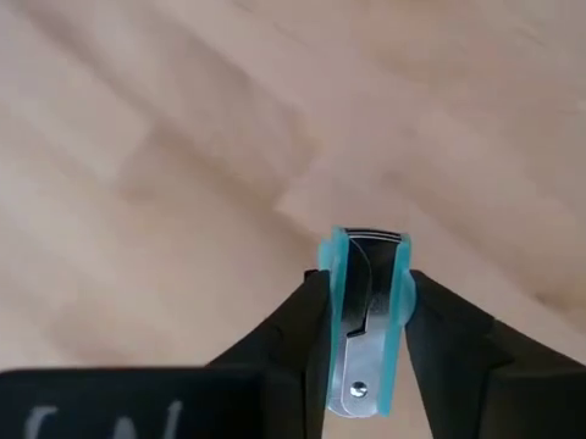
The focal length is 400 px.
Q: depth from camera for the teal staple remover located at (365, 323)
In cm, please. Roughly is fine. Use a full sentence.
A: The camera's distance to the teal staple remover located at (365, 323) comes out to 10 cm.
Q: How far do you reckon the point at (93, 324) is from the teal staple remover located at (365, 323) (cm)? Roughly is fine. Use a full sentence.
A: The distance of the point at (93, 324) from the teal staple remover located at (365, 323) is about 19 cm.
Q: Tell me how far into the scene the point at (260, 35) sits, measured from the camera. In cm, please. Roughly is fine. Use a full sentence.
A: The camera's distance to the point at (260, 35) comes out to 21 cm.
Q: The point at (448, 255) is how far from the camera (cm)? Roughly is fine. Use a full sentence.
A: The camera sees the point at (448, 255) at a depth of 20 cm.
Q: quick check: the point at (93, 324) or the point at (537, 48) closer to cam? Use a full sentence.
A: In the depth comparison of the point at (93, 324) and the point at (537, 48), the closer one is the point at (537, 48).
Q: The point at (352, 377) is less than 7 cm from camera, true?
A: No.
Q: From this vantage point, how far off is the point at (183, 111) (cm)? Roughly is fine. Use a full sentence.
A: In this image, the depth of the point at (183, 111) is roughly 22 cm.
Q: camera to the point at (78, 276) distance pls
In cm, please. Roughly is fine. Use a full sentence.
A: The distance from the camera to the point at (78, 276) is 23 cm.
